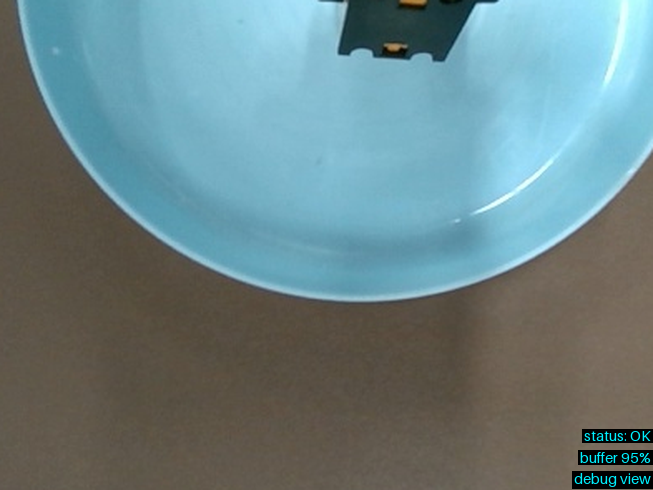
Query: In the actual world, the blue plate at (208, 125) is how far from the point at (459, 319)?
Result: 0.091 m.
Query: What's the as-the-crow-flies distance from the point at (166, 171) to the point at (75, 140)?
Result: 0.025 m.
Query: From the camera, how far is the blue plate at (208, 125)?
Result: 0.187 m.
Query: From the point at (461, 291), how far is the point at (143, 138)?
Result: 0.100 m.
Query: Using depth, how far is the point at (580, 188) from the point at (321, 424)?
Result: 0.098 m.
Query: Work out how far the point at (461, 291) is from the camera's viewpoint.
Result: 0.185 m.
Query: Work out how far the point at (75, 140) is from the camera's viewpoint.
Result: 0.173 m.
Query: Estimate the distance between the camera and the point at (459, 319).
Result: 0.185 m.
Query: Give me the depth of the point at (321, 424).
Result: 0.188 m.
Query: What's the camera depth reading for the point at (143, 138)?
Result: 0.184 m.
